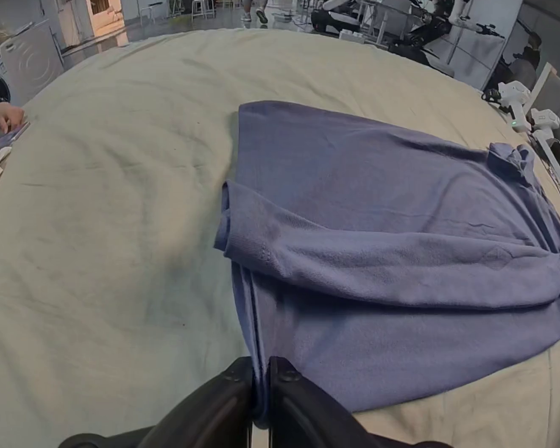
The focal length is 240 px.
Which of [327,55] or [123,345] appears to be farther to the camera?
[327,55]

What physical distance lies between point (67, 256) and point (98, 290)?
5.4 centimetres

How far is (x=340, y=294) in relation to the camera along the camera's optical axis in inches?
5.89

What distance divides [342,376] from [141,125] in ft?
1.076

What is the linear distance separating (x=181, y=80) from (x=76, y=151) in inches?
7.91

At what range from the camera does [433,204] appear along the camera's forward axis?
21.7 centimetres

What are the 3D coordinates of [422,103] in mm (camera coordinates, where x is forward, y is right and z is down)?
(391, 281, -248)

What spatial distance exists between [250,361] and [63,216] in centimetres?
22.3

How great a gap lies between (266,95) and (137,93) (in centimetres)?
21.1

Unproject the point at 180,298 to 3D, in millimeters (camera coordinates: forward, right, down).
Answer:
(142, -65, 48)

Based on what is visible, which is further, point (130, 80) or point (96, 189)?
point (130, 80)

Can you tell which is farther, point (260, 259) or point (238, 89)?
point (238, 89)

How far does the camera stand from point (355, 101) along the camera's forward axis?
1.069 ft

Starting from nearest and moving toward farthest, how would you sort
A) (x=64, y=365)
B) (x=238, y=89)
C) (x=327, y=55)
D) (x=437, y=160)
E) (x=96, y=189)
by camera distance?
(x=64, y=365)
(x=96, y=189)
(x=437, y=160)
(x=238, y=89)
(x=327, y=55)

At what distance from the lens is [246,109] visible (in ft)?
0.879

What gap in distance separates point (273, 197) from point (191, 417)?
0.163 m

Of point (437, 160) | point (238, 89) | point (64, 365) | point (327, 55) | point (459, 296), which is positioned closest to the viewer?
point (64, 365)

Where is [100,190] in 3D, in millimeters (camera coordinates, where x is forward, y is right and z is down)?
(190, -172, -39)

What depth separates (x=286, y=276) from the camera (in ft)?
0.473

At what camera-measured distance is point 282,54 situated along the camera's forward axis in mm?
444

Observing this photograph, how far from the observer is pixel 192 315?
0.137 metres

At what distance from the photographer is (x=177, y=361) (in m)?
0.119

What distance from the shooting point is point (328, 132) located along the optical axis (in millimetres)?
258
